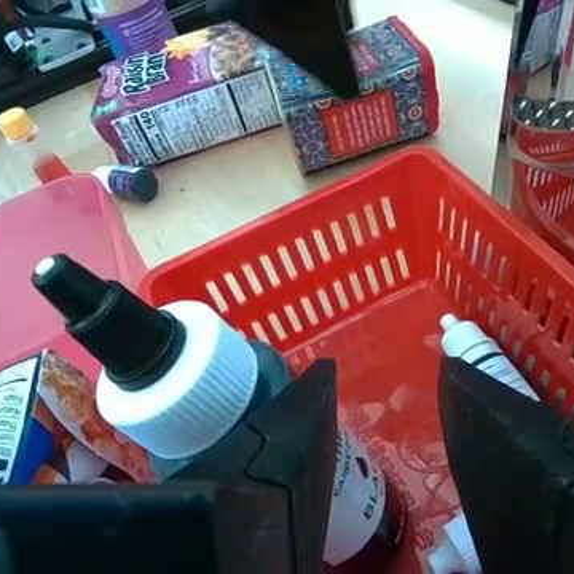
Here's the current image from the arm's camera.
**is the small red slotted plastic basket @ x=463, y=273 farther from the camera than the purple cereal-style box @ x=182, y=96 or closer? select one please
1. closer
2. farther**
1

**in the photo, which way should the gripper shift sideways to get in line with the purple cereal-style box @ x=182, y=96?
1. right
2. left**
2

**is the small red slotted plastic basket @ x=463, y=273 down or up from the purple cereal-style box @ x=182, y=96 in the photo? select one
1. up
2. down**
2

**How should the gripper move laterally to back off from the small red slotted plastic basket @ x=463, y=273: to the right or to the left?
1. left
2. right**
1

